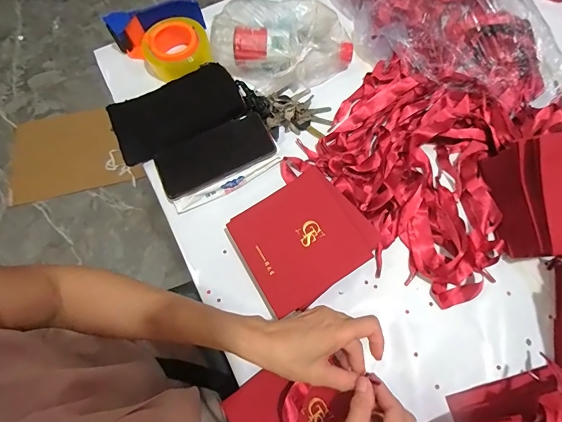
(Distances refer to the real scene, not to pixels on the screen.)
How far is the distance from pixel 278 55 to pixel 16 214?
4.611 ft

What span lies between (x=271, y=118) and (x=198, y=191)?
15.3 cm

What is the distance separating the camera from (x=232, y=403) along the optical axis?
43.1 centimetres

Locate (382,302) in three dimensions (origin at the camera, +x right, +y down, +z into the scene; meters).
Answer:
(0.132, 0.118, 0.456)

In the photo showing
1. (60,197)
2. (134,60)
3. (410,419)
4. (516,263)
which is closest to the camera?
(410,419)

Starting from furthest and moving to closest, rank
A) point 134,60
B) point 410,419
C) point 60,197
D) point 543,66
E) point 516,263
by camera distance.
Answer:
point 60,197 → point 134,60 → point 543,66 → point 516,263 → point 410,419

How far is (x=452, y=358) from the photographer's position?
430 millimetres

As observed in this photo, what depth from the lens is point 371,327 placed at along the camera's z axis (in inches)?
14.07

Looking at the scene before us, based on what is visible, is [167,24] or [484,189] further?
[167,24]

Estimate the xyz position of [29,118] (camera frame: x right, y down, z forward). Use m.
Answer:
(-1.111, -0.419, 1.639)

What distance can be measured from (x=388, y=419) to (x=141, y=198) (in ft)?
4.295

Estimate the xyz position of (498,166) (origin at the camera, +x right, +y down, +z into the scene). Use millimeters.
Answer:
(302, -62, 461)

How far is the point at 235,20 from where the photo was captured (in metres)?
0.550

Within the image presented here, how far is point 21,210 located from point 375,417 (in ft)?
5.163

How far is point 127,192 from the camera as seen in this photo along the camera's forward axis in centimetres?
145.0

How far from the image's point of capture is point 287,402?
395mm

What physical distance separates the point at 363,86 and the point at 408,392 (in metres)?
0.439

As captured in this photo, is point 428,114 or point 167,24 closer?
point 428,114

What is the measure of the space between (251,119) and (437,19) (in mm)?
376

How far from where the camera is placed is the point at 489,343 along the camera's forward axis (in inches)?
16.96

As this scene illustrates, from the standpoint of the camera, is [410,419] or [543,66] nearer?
[410,419]

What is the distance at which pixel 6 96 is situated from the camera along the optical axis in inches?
65.40

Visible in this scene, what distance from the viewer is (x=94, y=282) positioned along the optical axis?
0.374m
